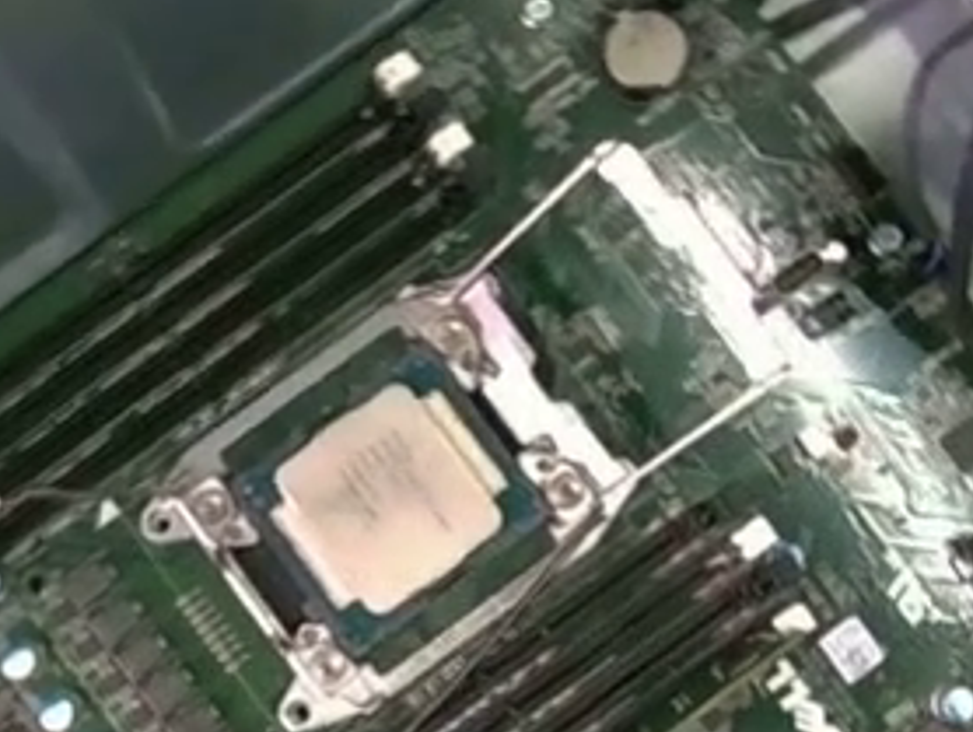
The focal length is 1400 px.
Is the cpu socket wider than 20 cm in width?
No.
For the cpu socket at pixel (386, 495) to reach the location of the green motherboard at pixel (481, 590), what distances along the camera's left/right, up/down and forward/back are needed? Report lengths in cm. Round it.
2 cm right / 2 cm down / 1 cm forward.
